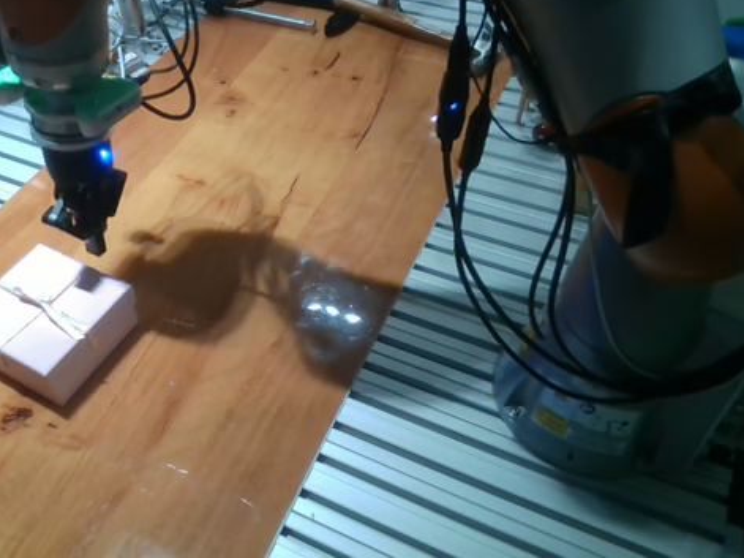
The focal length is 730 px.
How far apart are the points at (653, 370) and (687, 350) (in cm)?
3.4
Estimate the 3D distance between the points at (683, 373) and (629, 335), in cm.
6.3
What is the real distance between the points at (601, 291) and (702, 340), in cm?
9.5
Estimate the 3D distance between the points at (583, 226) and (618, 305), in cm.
8.4
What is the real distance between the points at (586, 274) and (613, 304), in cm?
3.7
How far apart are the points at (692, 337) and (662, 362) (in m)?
0.034
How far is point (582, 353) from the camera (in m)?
0.684
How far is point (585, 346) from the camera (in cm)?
67.9
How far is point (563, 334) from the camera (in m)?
0.697
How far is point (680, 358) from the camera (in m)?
0.652
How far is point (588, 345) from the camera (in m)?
0.676
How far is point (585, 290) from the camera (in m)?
0.680
